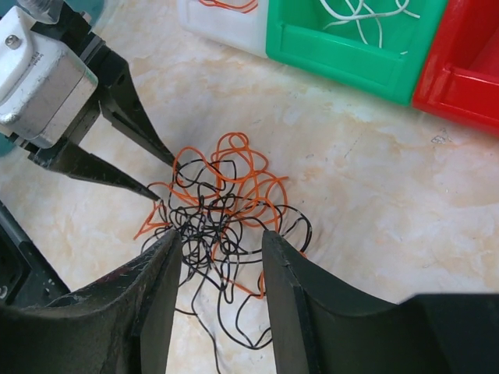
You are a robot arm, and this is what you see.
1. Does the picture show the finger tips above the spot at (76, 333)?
Yes.
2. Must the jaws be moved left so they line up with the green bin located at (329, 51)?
no
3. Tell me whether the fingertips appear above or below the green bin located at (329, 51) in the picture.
The fingertips appear below the green bin located at (329, 51) in the picture.
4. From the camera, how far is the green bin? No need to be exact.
About 23 centimeters from the camera.
